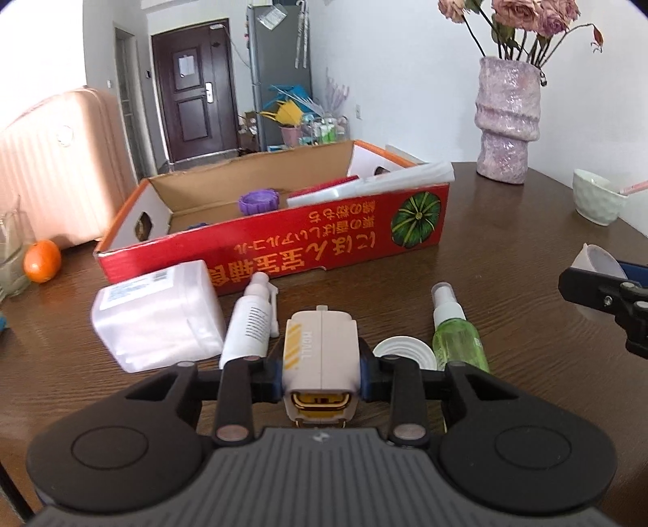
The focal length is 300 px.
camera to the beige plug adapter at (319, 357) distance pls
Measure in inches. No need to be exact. 5 in
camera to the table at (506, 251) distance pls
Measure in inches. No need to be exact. 11 in
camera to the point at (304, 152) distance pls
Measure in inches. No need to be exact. 17 in
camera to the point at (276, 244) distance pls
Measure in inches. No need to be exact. 9 in
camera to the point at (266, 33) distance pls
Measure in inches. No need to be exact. 83 in
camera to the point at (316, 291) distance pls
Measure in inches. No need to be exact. 10 in
